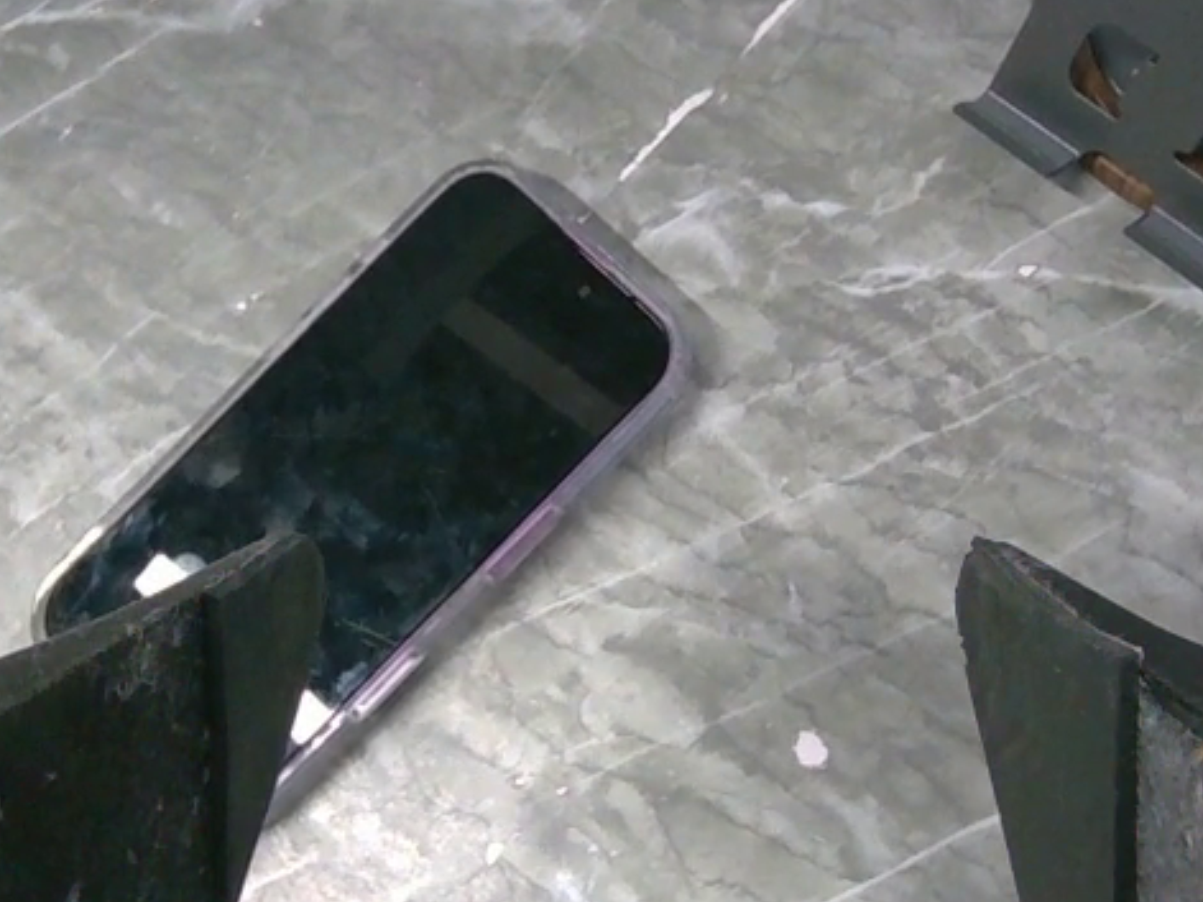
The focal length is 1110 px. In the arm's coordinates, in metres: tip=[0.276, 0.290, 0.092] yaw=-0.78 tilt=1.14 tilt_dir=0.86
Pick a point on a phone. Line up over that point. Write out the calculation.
Phone: at (394, 422)
Going straight down, the gripper lands at: (717, 624)
Gap right in the picture ≈ -0.068 m
Gap up in the picture ≈ 0.044 m
Picture right, in the arm's axes = (cos(yaw), sin(yaw)) = (cos(-0.78), sin(-0.78)) = (0.711, -0.703)
Picture up, in the arm's axes = (-sin(yaw), cos(yaw)) = (0.703, 0.711)
Move = gap right × picture right + gap up × picture up = -0.068 × (0.711, -0.703) + 0.044 × (0.703, 0.711) = (-0.017, 0.079) m
New position = tip + move = (0.276, 0.290) + (-0.017, 0.079) = (0.259, 0.369) m
Length of the move = √((-0.017)² + 0.079²) = 0.081 m
Lined up to begin with (within 0.02 m)? 0.081 ≥ 0.02, so no
